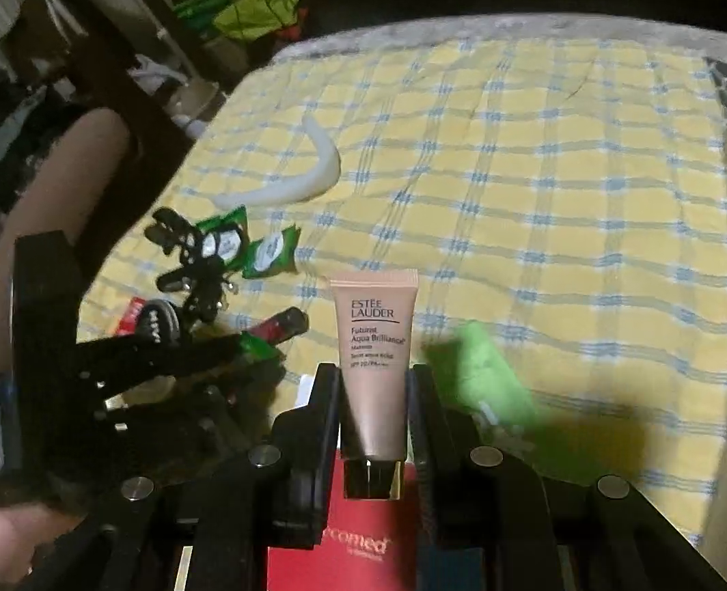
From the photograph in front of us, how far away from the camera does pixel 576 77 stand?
27.4cm

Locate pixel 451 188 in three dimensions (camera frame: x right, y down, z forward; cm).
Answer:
(5.9, -7.1, 27.2)

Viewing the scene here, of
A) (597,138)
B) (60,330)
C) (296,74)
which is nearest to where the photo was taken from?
(60,330)

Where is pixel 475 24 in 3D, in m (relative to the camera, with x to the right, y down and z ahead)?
(0.117, -0.282, 0.364)

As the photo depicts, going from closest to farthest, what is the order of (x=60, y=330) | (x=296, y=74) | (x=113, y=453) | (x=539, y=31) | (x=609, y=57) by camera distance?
(x=60, y=330) → (x=113, y=453) → (x=609, y=57) → (x=539, y=31) → (x=296, y=74)

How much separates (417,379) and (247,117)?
16.07 inches

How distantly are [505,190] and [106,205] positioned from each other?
32.31 inches

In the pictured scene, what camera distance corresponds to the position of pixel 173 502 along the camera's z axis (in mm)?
70

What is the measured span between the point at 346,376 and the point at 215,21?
139.0 centimetres

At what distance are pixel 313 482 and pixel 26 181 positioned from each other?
98.9cm

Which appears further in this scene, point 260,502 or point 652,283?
point 652,283

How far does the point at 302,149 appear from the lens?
359mm

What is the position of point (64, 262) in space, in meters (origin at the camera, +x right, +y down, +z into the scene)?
(-0.116, -0.011, 0.133)

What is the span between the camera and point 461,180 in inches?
10.71

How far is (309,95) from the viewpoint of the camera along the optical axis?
389mm

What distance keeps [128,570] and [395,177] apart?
0.929 feet

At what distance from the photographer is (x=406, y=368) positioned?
125 millimetres

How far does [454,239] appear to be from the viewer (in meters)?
0.253

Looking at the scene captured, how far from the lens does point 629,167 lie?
0.740ft

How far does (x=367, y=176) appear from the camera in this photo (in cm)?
30.5

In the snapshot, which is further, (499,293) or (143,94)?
(143,94)

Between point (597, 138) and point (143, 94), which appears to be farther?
point (143, 94)

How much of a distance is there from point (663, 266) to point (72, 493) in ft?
1.018
